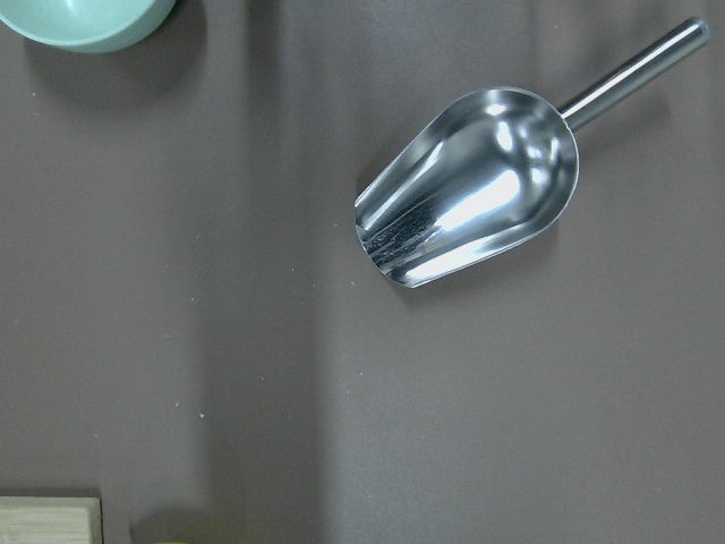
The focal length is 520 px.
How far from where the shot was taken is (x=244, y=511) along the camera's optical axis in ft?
1.22

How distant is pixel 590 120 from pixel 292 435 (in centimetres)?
29.0

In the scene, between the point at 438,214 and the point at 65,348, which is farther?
the point at 65,348

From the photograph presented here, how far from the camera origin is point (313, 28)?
0.37 m

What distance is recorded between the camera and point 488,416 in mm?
364

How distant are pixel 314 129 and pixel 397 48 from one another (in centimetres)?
8.1

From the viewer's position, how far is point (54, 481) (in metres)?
0.38

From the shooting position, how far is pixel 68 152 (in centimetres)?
38.0

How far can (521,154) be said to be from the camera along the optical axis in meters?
0.33

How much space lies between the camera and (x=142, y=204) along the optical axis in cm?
37.7

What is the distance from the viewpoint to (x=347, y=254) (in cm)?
36.9

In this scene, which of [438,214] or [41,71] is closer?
[438,214]

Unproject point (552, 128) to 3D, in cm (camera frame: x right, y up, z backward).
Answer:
(11.7, 8.8, -32.6)

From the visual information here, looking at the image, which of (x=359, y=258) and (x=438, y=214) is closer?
(x=438, y=214)

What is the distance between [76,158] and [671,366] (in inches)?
17.50

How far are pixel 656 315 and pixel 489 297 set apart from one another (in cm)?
11.4

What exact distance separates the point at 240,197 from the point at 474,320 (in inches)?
7.32

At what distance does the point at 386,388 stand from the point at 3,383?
0.28 metres

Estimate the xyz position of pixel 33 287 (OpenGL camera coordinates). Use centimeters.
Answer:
(-24.1, -1.2, -38.1)

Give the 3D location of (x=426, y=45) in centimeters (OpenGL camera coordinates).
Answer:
(4.4, 15.7, -36.7)

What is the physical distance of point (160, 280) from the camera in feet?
1.23
